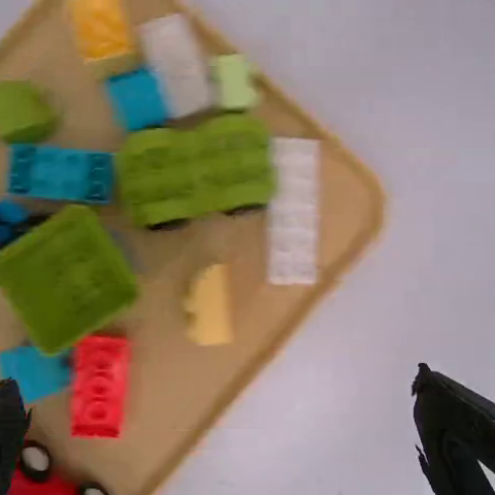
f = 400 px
breadth of the white studded plate: 3.4 cm.
the small yellow curved block at (x=210, y=306) max extent: 4.6 cm.
the small yellow curved block at (x=210, y=306) width, estimated: 2.7 cm.
the green box-like block at (x=65, y=278) width (real): 6.7 cm.
the green box-like block at (x=65, y=278) distance to camera: 24.0 cm.
true length of the white studded plate: 9.7 cm.
